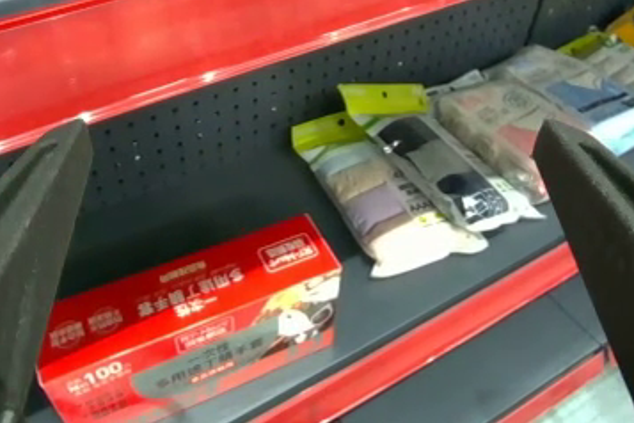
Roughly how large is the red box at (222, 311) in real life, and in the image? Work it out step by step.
True size ≈ 24.2 cm
Edge pixels: (43, 388), (338, 262)
Apparent size = √((338 - 43)² + (388 - 262)²) = 321 px
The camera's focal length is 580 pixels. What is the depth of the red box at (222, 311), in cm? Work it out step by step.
Distance = focal length × true size / apparent size = 580 × 24.2 / 321 = 43.7 cm
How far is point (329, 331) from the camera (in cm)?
54.3
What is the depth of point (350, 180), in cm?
69.0
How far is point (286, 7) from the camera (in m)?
0.223
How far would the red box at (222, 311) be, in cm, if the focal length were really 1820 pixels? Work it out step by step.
Distance = focal length × true size / apparent size = 1820 × 24.2 / 321 = 137.2 cm
